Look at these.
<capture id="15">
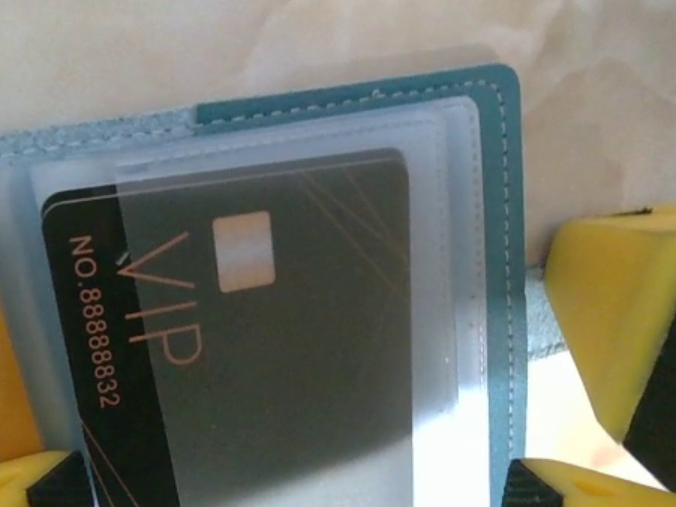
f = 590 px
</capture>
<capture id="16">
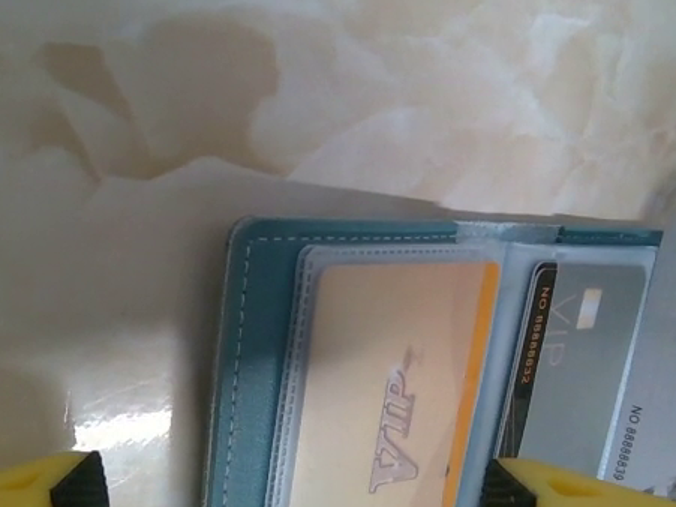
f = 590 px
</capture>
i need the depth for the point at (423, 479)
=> 138 mm
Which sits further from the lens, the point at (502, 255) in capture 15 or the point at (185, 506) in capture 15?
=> the point at (502, 255) in capture 15
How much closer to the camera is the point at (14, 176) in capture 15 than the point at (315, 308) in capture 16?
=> 28 mm
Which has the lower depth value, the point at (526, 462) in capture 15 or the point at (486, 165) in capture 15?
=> the point at (526, 462) in capture 15
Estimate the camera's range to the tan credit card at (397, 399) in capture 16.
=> 126 mm
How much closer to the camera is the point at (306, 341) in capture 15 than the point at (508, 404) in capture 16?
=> 49 mm
